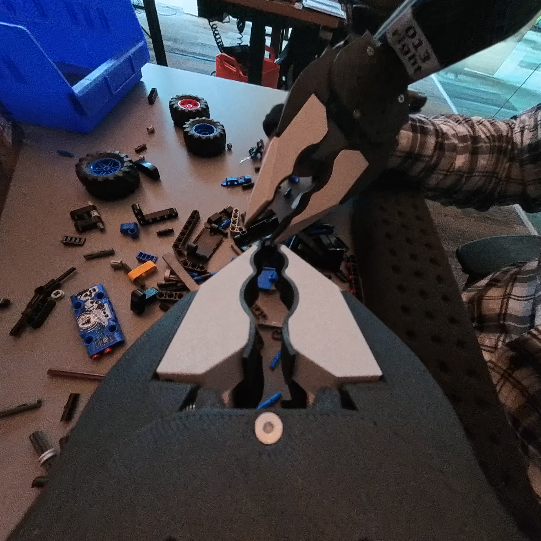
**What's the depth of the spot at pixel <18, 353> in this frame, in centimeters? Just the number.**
16.6

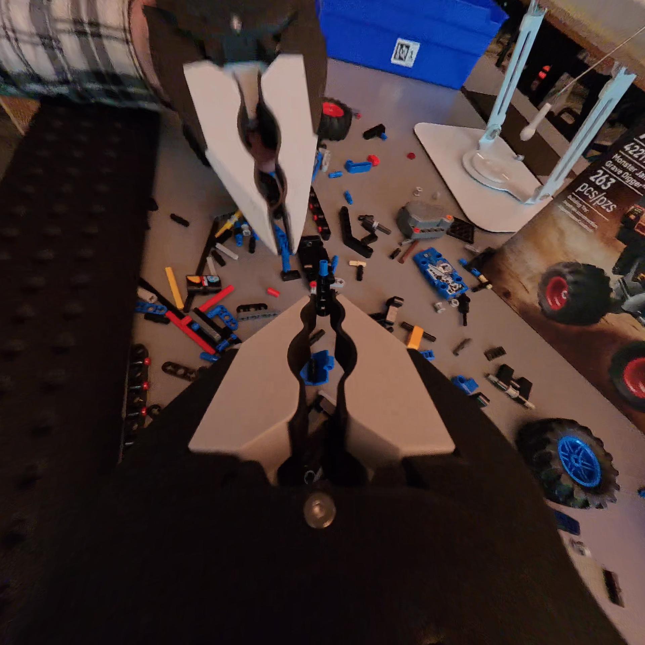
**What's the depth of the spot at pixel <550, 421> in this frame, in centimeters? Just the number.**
19.6

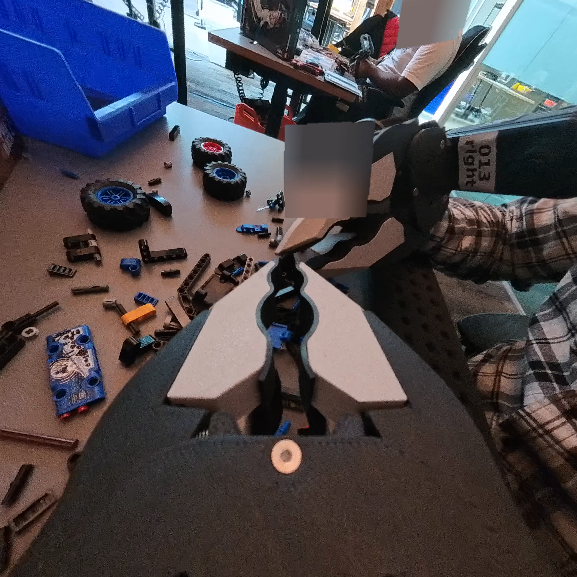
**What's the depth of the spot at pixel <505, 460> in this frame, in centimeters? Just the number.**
22.5

